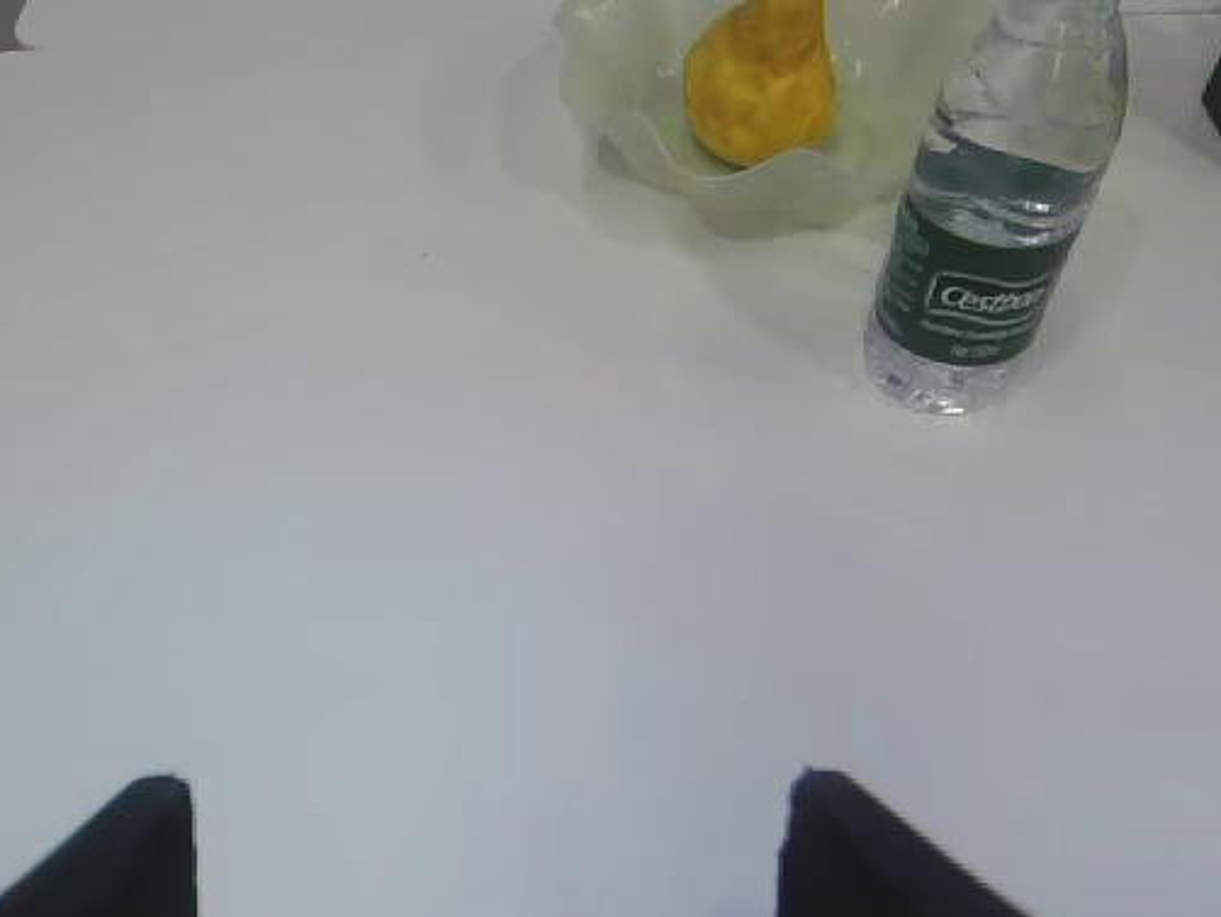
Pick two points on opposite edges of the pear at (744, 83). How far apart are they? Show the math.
Physical span ≈ 6.5 cm
Opposite edges: (684, 91), (834, 72)
Apparent span = √((834 - 684)² + (91 - 72)²) = 151 px
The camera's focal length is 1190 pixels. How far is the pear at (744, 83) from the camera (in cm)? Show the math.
Depth = focal length × physical span / apparent span = 1190 × 6.5 / 151 = 51.2 cm
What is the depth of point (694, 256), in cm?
53.5
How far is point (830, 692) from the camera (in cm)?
39.1
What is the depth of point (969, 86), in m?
0.385
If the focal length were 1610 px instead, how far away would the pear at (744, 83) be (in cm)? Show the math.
Depth = focal length × physical span / apparent span = 1610 × 6.5 / 151 = 69.3 cm
